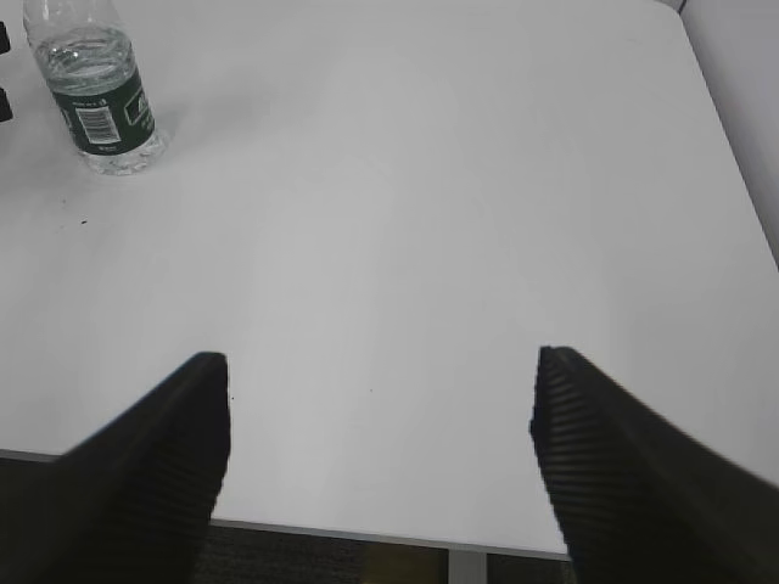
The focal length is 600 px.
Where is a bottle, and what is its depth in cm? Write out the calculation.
Pixel: (79, 41)
Opposite edges: (54, 98), (134, 61)
Size in pixels = sqrt((134 - 54)**2 + (98 - 61)**2) = 88 px
Real size ~ 5.5 cm
Depth = focal length * real size / size in pixels = 600 * 5.5 / 88 = 37.5 cm
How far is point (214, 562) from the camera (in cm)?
95.8
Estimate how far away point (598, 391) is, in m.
0.098
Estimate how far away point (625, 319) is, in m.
0.412
